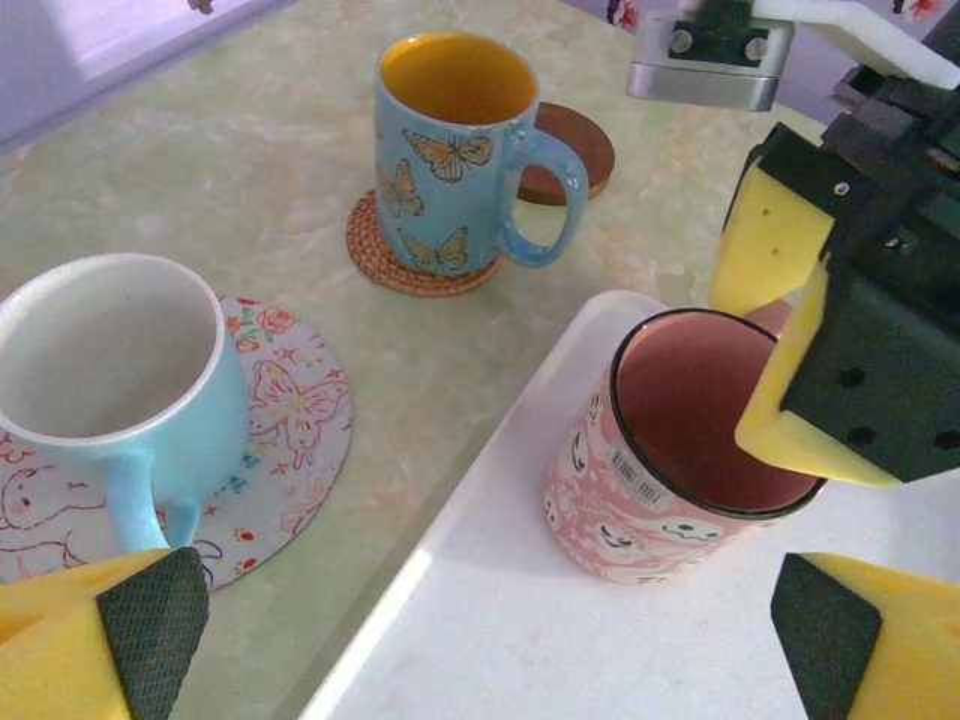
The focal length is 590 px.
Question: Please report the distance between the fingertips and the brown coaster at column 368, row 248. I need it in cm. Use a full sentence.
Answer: The Euclidean distance from the gripper fingertips to the brown coaster at column 368, row 248 is 31.4 cm.

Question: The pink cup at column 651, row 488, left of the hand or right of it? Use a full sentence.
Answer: In this image, the pink cup at column 651, row 488 sits on the gripper's right.

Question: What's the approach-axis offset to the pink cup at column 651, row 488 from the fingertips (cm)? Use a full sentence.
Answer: Ignoring sideways offset, the pink cup at column 651, row 488 is ahead of the fingertips along the approach axis by 9.0 cm.

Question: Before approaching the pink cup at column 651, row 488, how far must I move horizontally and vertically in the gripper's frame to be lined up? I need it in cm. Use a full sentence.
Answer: In the gripper frame, pointing the fingers straight at the pink cup at column 651, row 488 calls for a shift of 5.7 cm right and 6.7 cm down.

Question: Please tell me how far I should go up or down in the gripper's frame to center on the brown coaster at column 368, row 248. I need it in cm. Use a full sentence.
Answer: The up/down move of the end effector in its own frame that lines it up with the brown coaster at column 368, row 248 is 5.1 cm down.

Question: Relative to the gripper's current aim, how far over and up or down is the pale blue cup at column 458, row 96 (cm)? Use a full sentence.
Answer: Depth aside, aligning with the pale blue cup at column 458, row 96 needs a move of 2.0 cm left and 3.9 cm up.

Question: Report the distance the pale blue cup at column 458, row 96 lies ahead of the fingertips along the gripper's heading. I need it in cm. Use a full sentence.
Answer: Only counting the approach direction, the pale blue cup at column 458, row 96 is forward of the fingertip plane by 30.4 cm.

